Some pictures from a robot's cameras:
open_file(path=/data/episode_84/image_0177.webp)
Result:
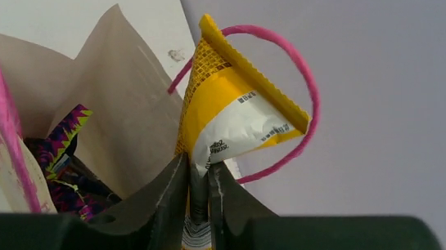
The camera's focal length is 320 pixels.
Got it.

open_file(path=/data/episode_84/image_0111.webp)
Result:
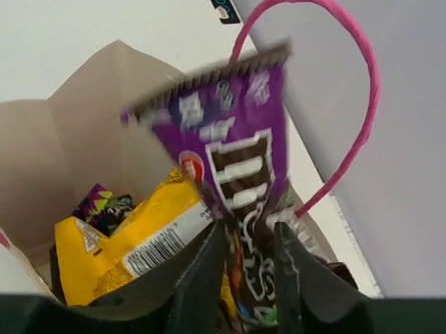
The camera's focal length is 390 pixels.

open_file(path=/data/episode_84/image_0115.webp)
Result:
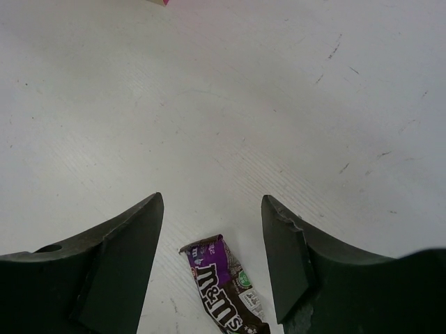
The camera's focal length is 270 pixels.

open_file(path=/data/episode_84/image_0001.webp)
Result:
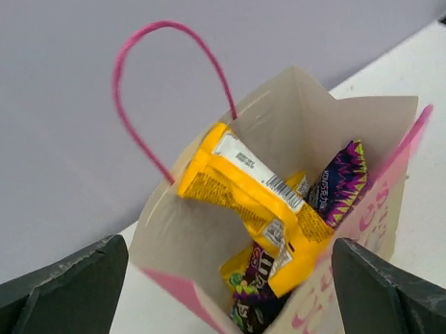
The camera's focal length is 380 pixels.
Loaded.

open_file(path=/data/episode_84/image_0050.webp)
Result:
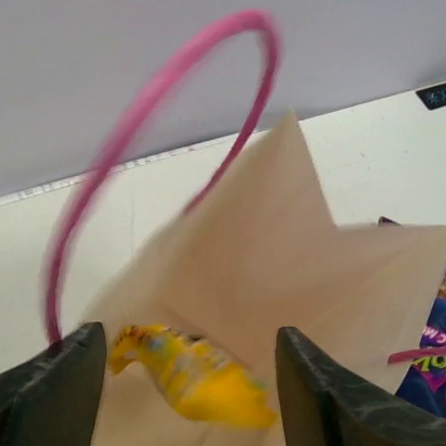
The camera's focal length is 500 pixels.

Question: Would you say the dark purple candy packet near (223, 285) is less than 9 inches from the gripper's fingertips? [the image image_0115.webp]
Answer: yep

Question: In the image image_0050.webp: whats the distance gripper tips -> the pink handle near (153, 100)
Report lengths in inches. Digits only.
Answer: 14

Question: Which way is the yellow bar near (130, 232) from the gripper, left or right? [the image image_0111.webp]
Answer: left

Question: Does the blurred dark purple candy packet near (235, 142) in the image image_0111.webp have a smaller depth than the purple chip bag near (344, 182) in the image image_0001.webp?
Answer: yep

